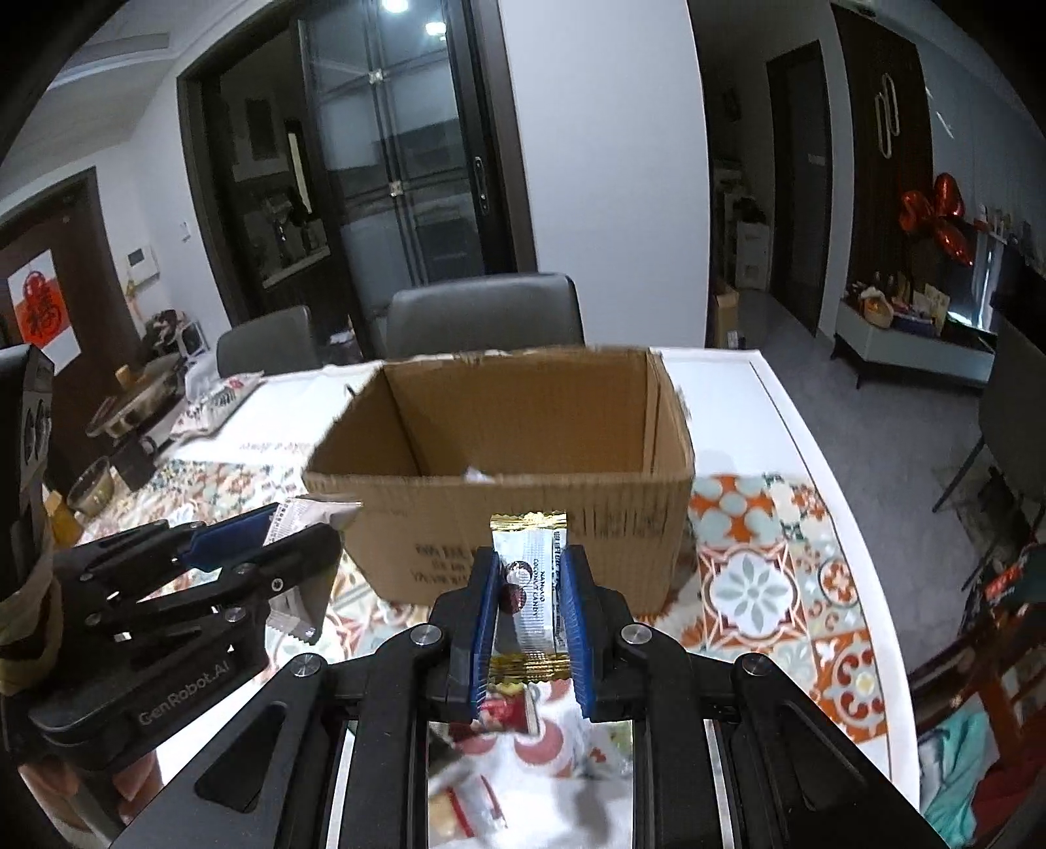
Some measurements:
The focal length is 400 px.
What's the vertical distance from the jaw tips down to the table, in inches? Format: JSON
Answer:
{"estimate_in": 7.2}
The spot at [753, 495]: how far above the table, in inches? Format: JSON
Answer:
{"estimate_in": 0.0}
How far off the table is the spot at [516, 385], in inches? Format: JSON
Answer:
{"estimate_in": 4.9}
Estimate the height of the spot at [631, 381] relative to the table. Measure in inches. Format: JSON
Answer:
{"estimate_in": 4.9}
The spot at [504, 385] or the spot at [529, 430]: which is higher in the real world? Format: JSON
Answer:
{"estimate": "spot at [504, 385]"}
